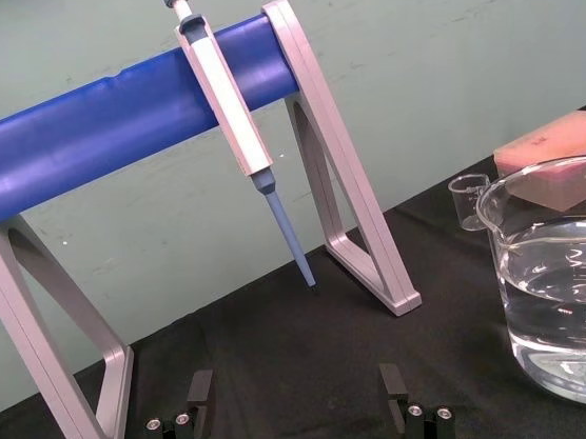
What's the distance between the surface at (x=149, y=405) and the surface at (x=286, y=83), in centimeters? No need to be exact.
Somewhere around 32 centimeters.
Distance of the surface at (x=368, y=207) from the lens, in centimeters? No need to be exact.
Approximately 35 centimeters.
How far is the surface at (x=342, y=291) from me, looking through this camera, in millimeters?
It's about 432 millimeters away.
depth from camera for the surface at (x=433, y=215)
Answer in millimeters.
About 490 millimeters.
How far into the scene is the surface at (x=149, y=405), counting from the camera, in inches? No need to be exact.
The depth is 15 inches.
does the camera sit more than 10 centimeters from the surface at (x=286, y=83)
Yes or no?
Yes.
